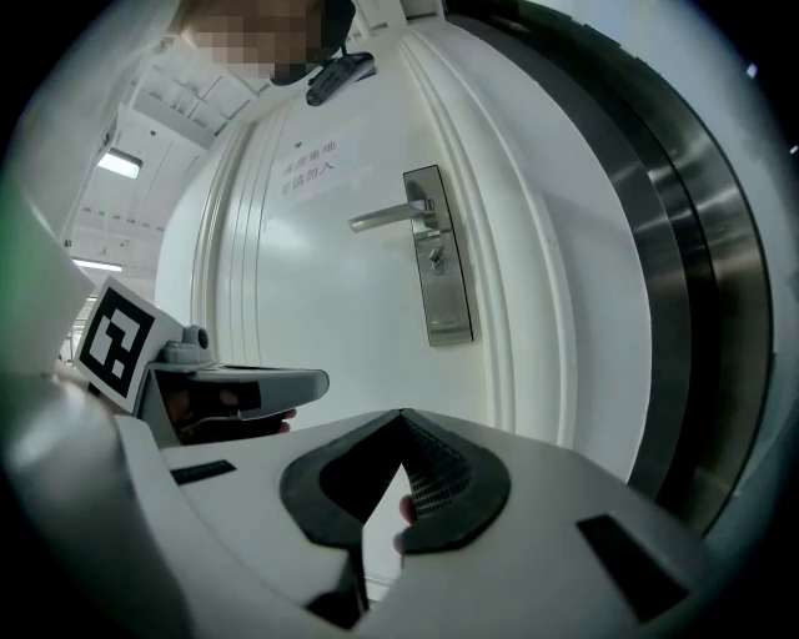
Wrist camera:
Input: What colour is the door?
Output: The door is white.
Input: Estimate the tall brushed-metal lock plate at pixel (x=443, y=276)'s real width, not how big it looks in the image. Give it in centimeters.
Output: The tall brushed-metal lock plate at pixel (x=443, y=276): about 7.1 centimeters.
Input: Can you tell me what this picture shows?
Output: A fisheye view from a gripper shows a closed door with a lever handle and a paper notice, with a person partly visible at the top and a black-and-white marker on the left.
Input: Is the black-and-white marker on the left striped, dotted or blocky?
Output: Blocky
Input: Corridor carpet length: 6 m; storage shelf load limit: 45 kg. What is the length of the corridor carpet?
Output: 6 m
